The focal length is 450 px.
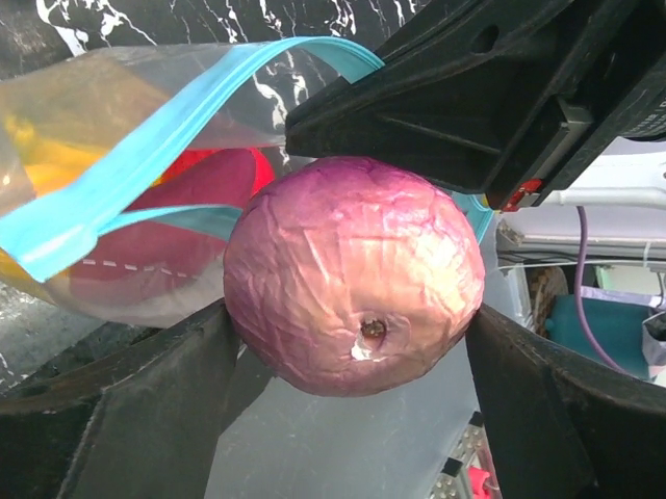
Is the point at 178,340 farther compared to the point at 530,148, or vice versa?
the point at 530,148

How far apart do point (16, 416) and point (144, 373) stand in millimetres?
32

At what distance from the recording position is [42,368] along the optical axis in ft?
1.036

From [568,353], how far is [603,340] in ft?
4.271

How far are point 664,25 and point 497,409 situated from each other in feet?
0.355

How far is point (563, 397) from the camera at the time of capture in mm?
77

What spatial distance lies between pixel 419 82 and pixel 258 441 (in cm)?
40.8

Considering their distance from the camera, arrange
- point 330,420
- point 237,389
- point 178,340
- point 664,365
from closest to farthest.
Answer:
point 178,340, point 237,389, point 330,420, point 664,365

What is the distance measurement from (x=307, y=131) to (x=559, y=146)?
8.6cm

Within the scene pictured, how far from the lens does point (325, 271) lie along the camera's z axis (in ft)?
0.363

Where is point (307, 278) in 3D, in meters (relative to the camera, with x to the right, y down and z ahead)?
(-0.006, 0.007, 0.111)

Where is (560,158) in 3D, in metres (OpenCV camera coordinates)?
(0.079, -0.031, 0.151)

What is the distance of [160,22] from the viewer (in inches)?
14.28

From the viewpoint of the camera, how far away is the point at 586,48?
0.399 ft

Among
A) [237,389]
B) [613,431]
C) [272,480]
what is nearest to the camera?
[613,431]

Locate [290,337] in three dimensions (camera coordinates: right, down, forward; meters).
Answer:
(-0.011, 0.023, 0.116)

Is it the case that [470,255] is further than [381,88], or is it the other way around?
[381,88]

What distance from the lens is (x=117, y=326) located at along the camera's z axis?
1.164 ft

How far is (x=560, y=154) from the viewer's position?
0.149 m

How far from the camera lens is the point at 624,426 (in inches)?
2.31

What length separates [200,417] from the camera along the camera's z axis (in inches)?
4.55

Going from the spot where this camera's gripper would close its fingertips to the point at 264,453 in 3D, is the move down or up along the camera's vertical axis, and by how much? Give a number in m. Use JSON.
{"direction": "down", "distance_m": 0.189}

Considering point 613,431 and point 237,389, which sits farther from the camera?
point 237,389

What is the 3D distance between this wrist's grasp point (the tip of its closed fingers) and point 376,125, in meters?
0.066

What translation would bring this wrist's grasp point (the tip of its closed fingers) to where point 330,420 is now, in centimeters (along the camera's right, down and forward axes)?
(-0.8, 18.2, 37.9)

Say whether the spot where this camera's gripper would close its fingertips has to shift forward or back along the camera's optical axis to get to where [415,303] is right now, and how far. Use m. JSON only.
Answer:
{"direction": "back", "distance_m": 0.037}

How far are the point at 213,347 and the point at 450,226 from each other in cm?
7.2
